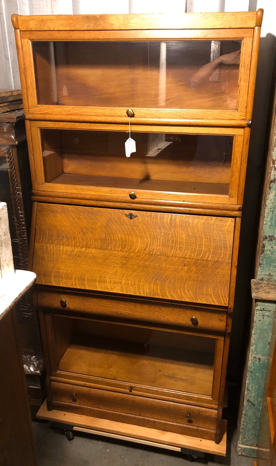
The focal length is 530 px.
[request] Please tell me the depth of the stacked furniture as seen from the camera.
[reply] 2.12 meters
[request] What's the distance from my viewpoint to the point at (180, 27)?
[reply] 1.88 meters
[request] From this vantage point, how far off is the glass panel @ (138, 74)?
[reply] 2.08 meters
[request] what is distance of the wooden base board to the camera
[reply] 2.37 meters
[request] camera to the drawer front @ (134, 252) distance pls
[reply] 2.12 meters
